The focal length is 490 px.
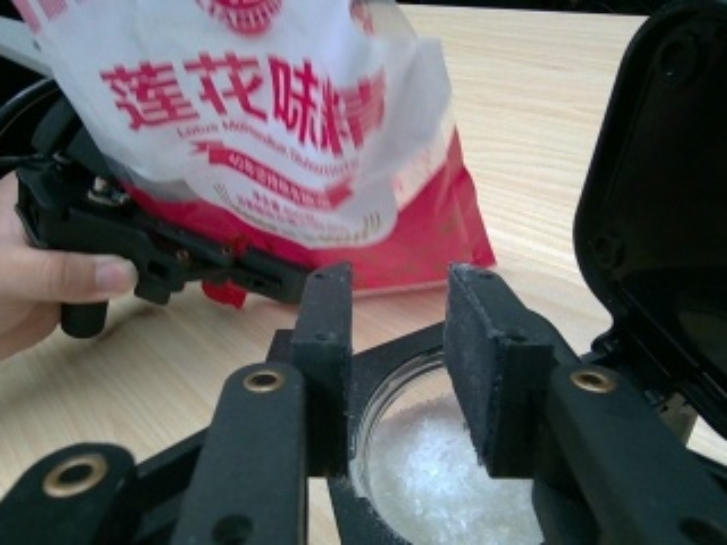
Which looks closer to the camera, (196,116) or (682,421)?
(682,421)

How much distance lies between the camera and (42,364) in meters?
0.296

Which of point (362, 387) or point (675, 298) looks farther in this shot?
point (362, 387)

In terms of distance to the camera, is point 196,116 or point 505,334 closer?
point 505,334

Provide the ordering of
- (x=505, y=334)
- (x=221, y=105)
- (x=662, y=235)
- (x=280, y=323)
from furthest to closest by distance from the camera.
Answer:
(x=280, y=323) → (x=221, y=105) → (x=662, y=235) → (x=505, y=334)

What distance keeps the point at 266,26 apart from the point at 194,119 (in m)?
0.045

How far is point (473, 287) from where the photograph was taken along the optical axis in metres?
0.093

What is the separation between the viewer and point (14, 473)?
0.802 ft

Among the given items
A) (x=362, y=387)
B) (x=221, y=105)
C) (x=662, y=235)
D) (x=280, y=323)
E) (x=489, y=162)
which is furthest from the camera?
(x=489, y=162)

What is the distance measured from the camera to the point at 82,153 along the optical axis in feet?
0.659

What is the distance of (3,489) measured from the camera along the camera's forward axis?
239 millimetres

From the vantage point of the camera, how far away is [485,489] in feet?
0.426

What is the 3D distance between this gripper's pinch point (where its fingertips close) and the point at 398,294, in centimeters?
16.3

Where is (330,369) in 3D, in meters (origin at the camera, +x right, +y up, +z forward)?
(-0.005, -0.015, 0.077)

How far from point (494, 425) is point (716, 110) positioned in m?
0.072

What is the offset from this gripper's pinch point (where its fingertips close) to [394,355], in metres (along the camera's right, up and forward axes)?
(0.001, -0.016, 0.033)

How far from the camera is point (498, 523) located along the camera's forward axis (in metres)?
0.124

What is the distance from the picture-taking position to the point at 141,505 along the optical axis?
61 millimetres

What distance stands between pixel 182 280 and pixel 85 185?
59mm

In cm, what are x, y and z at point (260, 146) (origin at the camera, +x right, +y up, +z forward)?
(-3.7, 4.5, 17.4)

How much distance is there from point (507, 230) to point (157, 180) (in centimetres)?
19.2

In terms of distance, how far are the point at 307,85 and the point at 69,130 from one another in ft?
0.376

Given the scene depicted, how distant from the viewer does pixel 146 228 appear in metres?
0.214

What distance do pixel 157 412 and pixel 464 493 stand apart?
182 mm

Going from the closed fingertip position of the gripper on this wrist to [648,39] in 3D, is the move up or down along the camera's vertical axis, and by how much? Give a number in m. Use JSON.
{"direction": "up", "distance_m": 0.057}

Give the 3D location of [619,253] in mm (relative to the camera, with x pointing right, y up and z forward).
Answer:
(65, 5, 126)

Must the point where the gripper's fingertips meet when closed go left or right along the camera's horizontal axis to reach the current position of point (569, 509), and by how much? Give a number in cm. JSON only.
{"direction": "right", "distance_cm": 2.1}
